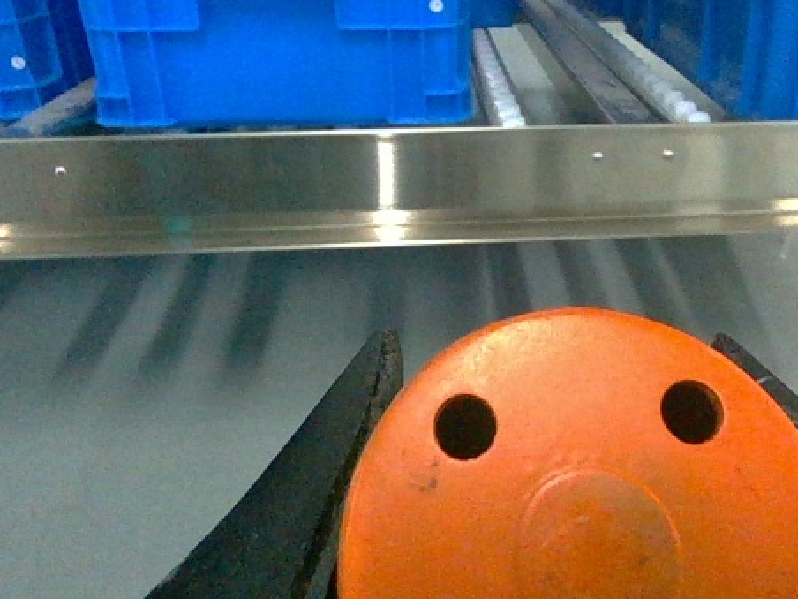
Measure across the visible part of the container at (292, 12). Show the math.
Physical span ≈ 29.8 cm
Edges: (84, 15), (467, 11)
Span in the image = √((467 − 84)² + (15 − 11)²) = 383 px
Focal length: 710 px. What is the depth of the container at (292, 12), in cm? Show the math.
Depth = focal length × physical span ÷ span in the image = 710 × 29.8 ÷ 383 = 55.2 cm
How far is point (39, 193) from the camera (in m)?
0.536
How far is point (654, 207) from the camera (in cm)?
59.3
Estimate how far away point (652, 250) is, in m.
1.027
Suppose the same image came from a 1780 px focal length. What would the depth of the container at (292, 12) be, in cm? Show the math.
Depth = focal length × physical span ÷ span in the image = 1780 × 29.8 ÷ 383 = 138.5 cm
